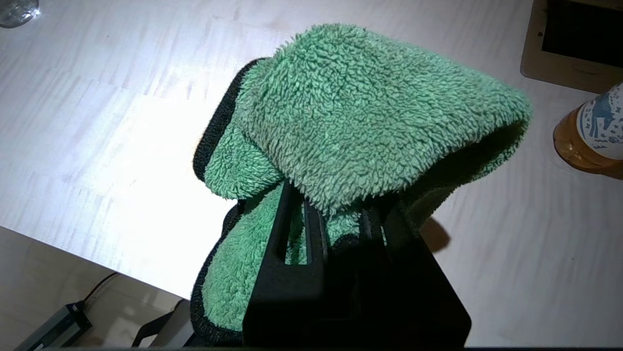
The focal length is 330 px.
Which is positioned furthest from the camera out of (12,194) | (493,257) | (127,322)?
(127,322)

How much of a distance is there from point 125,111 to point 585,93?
1.753 ft

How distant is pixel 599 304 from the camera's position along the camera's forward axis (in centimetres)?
30.7

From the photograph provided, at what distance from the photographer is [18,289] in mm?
1211

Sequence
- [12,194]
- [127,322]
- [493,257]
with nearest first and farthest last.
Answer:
1. [493,257]
2. [12,194]
3. [127,322]

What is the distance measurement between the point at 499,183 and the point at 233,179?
0.318m

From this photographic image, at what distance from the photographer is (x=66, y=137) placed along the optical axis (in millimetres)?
395

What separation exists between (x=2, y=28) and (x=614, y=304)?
0.792 m

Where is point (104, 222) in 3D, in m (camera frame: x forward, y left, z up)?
(0.364, 0.233, -0.052)

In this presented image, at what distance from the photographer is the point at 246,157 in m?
0.117

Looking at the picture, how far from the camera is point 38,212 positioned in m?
0.374

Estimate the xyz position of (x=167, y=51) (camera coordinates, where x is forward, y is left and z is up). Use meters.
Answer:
(0.415, 0.183, 0.158)

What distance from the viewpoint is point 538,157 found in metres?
0.347

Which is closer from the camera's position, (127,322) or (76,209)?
(76,209)

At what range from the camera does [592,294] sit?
1.017 ft

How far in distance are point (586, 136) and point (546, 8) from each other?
0.181 m

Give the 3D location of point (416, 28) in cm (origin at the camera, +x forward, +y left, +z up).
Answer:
(39.7, -12.8, 17.9)

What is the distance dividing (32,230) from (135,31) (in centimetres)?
27.3

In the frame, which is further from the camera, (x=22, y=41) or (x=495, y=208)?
(x=22, y=41)

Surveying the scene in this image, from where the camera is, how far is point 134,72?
0.411m

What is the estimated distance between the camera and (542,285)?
0.315 metres

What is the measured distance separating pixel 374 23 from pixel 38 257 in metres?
1.457
